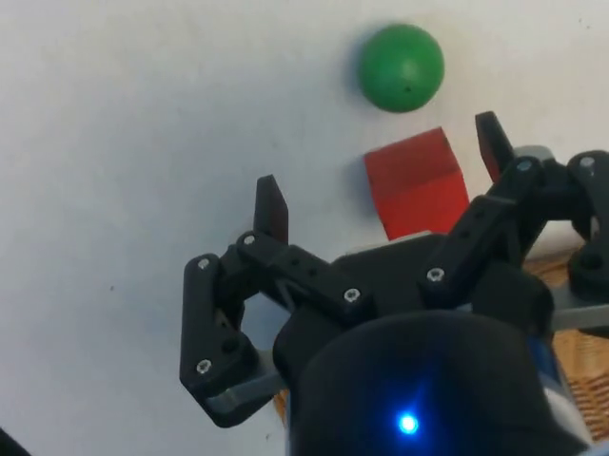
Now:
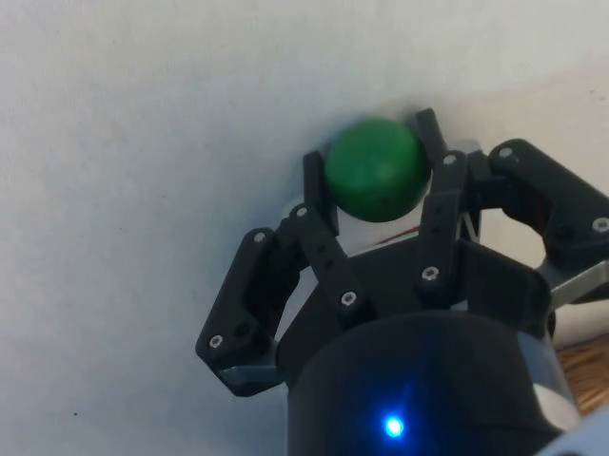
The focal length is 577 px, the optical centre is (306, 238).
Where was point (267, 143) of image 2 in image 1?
[310, 43]
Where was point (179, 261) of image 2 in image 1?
[222, 147]
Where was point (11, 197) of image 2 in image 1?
[90, 71]
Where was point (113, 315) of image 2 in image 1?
[159, 194]
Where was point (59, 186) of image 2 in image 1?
[131, 66]
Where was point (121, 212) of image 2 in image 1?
[179, 95]
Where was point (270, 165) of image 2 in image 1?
[310, 63]
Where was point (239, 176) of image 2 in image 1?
[283, 71]
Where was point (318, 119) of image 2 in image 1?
[355, 24]
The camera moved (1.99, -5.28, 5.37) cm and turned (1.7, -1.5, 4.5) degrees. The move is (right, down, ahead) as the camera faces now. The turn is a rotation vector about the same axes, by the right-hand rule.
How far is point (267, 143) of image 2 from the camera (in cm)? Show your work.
In image 1: (310, 43)
Lens distortion: small
Corrected for the turn = (310, 43) rotated by (-1.7, 1.5, -4.5) degrees = (310, 62)
Parallax in y = 62 - 143 = -81 px
Pixels from centre = 62 - 238 = -176 px
Depth = (focal length * move down - pixels from centre * move ahead) / parallax = (577 * (-5.28) - (-176) * 5.37) / (-81) = (-3046.56 - (-945.12)) / (-81) = -2101.44 / (-81) = 25.9 cm
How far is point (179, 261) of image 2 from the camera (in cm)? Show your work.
In image 1: (222, 147)
Lens distortion: small
Corrected for the turn = (222, 147) rotated by (-1.7, 1.5, -4.5) degrees = (232, 171)
Parallax in y = 171 - 261 = -90 px
Pixels from centre = 171 - 238 = -67 px
Depth = (focal length * move down - pixels from centre * move ahead) / parallax = (577 * (-5.28) - (-67) * 5.37) / (-90) = (-3046.56 - (-359.79)) / (-90) = -2686.77 / (-90) = 29.9 cm
